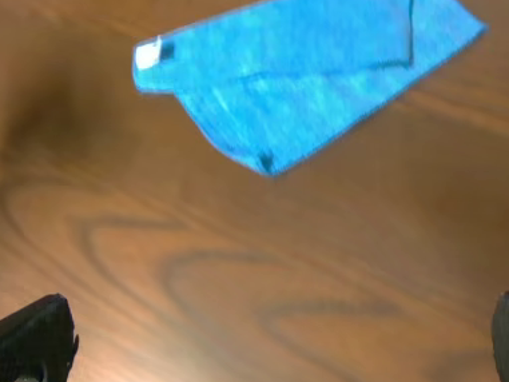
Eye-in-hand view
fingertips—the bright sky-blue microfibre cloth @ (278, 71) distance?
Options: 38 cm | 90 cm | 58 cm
38 cm
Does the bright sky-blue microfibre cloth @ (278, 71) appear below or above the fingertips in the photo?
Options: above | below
above
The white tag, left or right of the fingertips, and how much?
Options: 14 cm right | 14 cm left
14 cm left
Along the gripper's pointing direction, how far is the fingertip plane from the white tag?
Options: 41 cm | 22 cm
41 cm
